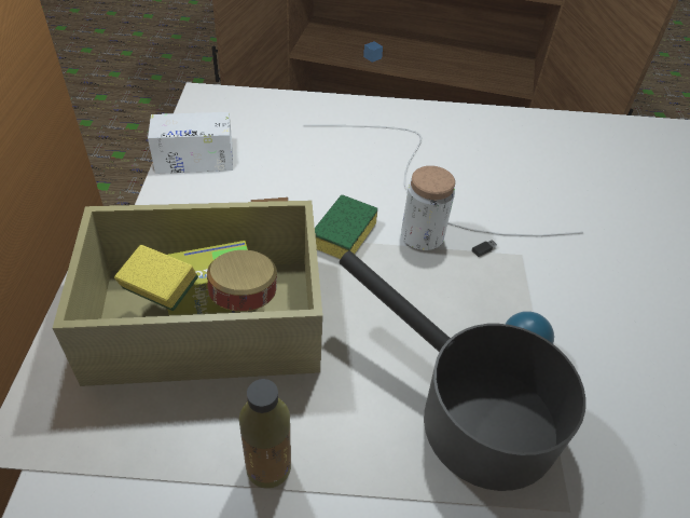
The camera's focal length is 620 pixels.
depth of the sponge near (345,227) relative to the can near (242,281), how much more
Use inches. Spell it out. Eight inches.
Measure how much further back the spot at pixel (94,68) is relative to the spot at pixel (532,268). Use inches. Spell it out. Sixty-seven inches.
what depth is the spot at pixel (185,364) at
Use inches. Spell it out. Thirty inches.
